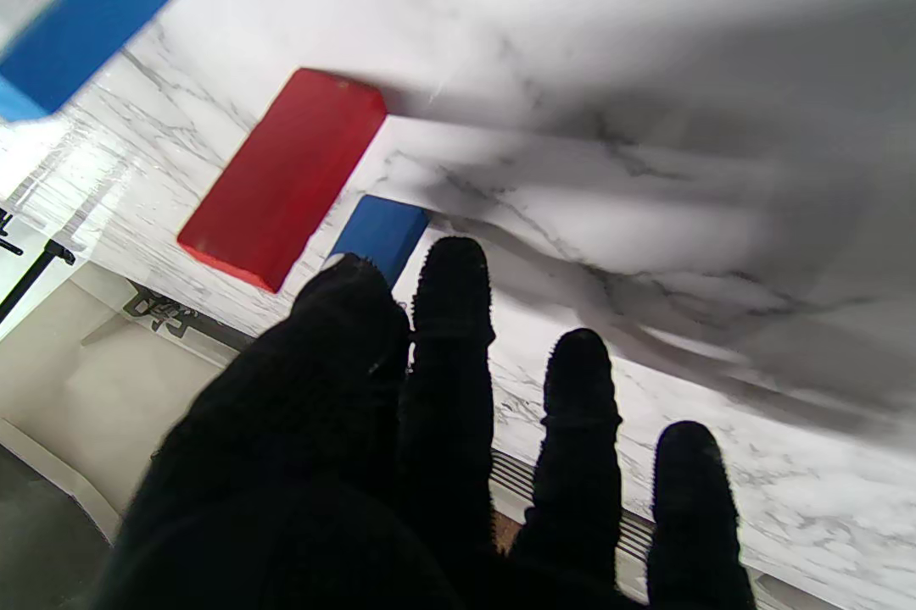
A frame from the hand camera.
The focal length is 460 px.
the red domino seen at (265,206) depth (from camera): 3 inches
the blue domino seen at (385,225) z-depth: 5 inches
